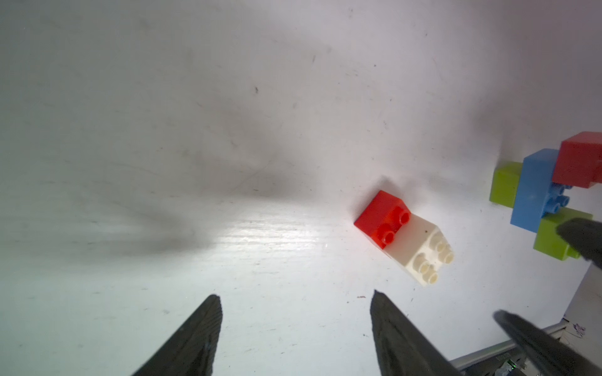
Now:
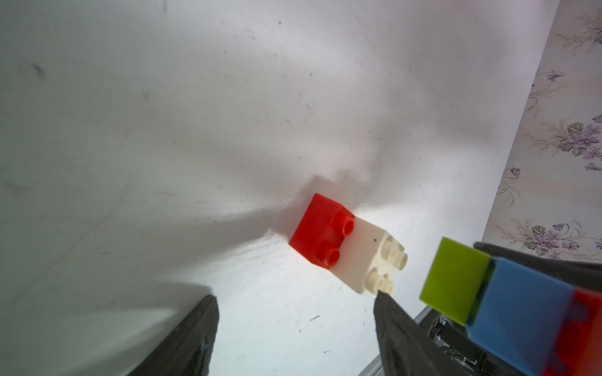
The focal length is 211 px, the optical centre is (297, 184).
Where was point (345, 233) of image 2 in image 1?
[401, 222]
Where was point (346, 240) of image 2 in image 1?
[402, 228]
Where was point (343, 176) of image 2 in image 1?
[404, 181]
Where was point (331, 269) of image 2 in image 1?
[386, 247]
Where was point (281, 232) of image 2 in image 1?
[350, 212]
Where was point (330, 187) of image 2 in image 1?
[394, 188]
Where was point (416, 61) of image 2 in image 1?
[488, 94]
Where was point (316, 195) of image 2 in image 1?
[380, 191]
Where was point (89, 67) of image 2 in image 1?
[275, 90]
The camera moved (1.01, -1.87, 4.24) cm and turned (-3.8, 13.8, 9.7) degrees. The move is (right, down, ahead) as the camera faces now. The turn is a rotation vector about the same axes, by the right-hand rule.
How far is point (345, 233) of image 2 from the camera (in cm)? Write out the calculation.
Match in image 1: (401, 222)
Lens distortion: small
Corrected for the turn = (401, 222) rotated by (3.8, -13.8, -9.7) degrees = (346, 193)
Shift in y = 193 − 233 = -40 px
Pixels from centre = 193 − 184 = 9 px
Depth = (focal length × move down − pixels from centre × move ahead) / shift = (211 × (-1.87) − 9 × 4.24) / (-40) = (-394.57 − 38.16) / (-40) = -432.73 / (-40) = 10.8 cm
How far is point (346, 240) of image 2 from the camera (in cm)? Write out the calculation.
Match in image 1: (402, 228)
Lens distortion: small
Corrected for the turn = (402, 228) rotated by (3.8, -13.8, -9.7) degrees = (348, 198)
Shift in y = 198 − 240 = -42 px
Pixels from centre = 198 − 184 = 14 px
Depth = (focal length × move down − pixels from centre × move ahead) / shift = (211 × (-1.87) − 14 × 4.24) / (-42) = (-394.57 − 59.36) / (-42) = -453.93 / (-42) = 10.8 cm
